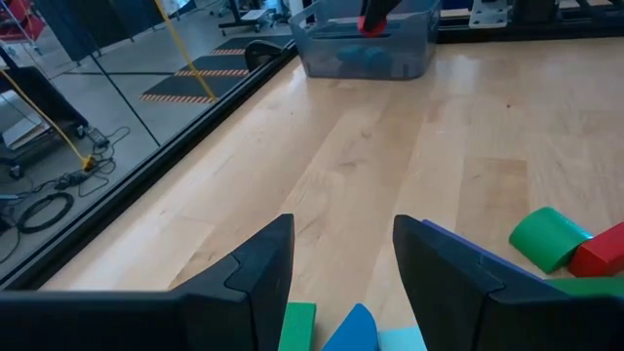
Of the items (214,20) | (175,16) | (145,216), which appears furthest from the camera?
(175,16)

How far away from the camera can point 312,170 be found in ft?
1.017

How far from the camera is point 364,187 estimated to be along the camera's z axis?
0.913ft

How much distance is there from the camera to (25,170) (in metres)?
2.301

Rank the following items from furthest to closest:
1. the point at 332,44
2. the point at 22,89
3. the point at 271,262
the point at 22,89 > the point at 332,44 > the point at 271,262

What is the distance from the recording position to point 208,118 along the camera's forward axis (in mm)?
405

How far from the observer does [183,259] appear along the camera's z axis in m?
0.252

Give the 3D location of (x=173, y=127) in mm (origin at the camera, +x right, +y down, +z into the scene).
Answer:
(-1074, -391, 2392)

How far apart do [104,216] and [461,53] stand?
0.493 m

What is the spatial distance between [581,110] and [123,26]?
5.715m

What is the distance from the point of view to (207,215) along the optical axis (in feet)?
0.944

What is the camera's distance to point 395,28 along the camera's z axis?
0.385 metres

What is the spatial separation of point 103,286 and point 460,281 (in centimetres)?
27.4

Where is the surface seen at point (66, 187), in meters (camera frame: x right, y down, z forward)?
(-1.600, 0.058, 2.022)

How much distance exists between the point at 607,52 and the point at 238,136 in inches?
18.11

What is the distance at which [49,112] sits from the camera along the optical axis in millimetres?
2427

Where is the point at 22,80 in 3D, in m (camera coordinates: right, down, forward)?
(-2.121, -0.715, 2.280)

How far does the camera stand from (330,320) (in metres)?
0.193

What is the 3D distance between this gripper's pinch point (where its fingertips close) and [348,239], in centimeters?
13.2

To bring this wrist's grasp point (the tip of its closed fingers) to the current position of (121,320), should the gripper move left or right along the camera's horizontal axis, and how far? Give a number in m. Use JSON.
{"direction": "left", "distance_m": 0.032}

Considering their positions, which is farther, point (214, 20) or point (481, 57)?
point (214, 20)

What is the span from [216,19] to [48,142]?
10.862 ft

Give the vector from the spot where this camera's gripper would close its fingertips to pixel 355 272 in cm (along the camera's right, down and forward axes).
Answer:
(1.8, 4.5, 10.6)

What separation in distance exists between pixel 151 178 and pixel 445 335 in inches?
13.36

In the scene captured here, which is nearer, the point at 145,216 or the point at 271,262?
the point at 271,262

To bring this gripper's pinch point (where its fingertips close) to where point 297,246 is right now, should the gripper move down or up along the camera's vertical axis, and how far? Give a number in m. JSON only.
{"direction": "down", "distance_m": 0.032}

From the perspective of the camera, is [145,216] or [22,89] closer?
[145,216]
